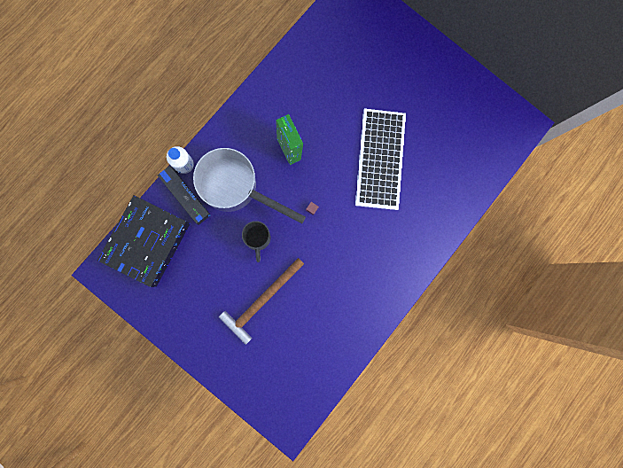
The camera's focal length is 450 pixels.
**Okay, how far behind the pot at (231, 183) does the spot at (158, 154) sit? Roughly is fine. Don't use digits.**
sixty-eight centimetres

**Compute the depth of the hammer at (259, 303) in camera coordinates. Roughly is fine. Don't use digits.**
one hundred twenty-eight centimetres

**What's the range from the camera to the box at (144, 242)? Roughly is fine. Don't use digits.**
one hundred twenty-four centimetres

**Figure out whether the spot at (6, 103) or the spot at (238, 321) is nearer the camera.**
the spot at (238, 321)

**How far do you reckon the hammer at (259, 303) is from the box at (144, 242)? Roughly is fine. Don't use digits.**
thirty-six centimetres

